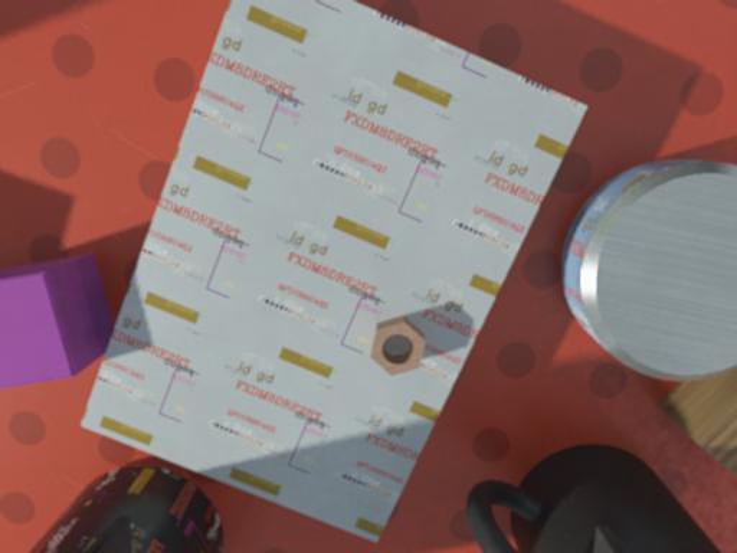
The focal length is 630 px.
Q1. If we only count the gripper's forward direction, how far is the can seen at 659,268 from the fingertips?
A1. 10.6 cm ahead.

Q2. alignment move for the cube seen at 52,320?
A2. Needs 11.8 cm to the left and 2.1 cm up to point at the cube seen at 52,320.

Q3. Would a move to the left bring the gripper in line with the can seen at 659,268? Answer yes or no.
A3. No

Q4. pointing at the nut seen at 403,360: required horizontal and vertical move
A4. 1.5 cm to the right and 0.3 cm up should do it.

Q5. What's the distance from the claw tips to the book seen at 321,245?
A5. My estimate: 12.7 cm.

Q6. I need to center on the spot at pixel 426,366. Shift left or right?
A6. Right, I think.

